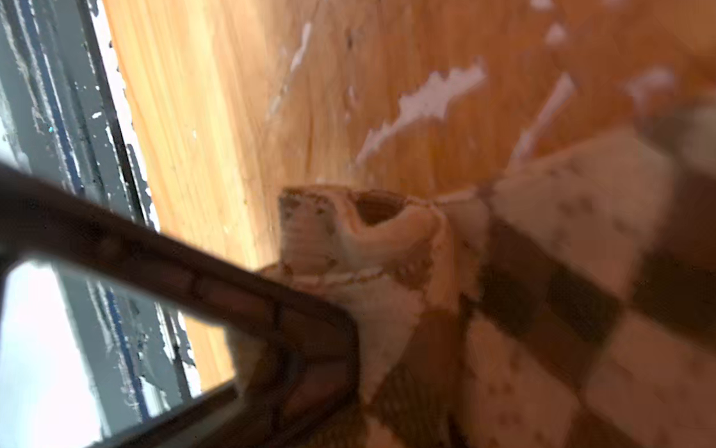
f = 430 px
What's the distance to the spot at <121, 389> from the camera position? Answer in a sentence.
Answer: The camera is separated from the spot at <121, 389> by 24.5 cm.
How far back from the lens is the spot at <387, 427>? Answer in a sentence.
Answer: Looking through the camera, the spot at <387, 427> is about 7.9 cm away.
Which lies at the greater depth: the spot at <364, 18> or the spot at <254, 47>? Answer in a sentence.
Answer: Of the spot at <364, 18> and the spot at <254, 47>, the camera is farther from the spot at <254, 47>.
